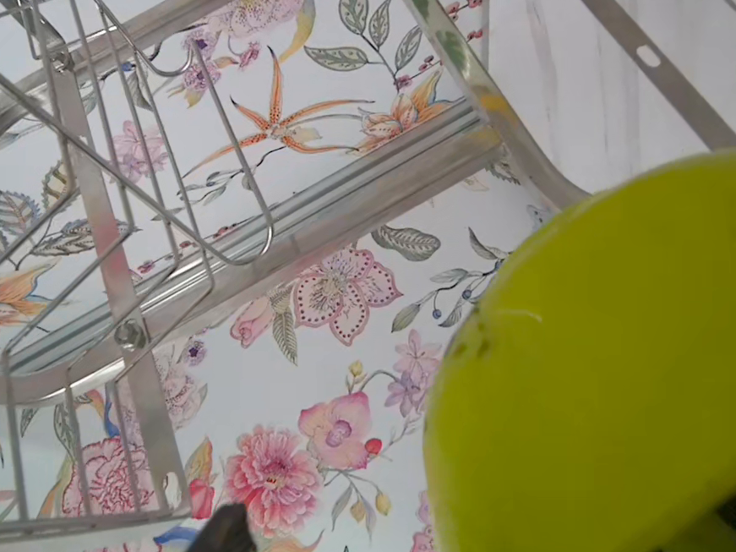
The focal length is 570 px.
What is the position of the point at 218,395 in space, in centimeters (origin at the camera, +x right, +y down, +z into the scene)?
(-20.5, 14.8, 80.6)

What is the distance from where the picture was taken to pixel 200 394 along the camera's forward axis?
31.89 inches

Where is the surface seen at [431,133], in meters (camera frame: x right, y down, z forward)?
(0.093, -0.199, 0.817)

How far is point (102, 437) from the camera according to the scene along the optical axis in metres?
0.82

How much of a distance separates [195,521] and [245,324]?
241 mm

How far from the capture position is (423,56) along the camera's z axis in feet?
2.27

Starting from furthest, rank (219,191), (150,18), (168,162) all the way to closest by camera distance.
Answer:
(219,191) > (168,162) > (150,18)

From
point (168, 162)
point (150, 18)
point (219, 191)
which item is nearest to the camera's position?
point (150, 18)

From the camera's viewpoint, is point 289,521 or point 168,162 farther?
point 289,521

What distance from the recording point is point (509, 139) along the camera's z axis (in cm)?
23.1

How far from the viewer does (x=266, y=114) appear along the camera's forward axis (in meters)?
0.66

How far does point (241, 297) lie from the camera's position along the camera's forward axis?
0.24 meters

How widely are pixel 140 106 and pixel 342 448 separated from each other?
45.7cm

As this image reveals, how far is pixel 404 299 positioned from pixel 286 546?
0.32 metres

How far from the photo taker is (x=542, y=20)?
0.49 m

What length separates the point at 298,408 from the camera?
780mm

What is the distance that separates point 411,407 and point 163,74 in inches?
18.74

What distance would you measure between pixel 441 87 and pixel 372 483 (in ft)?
1.63

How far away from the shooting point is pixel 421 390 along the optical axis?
2.483 ft

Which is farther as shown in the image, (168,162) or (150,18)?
(168,162)

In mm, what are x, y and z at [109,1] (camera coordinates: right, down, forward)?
(-218, -218, 465)

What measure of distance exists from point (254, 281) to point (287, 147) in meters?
0.52
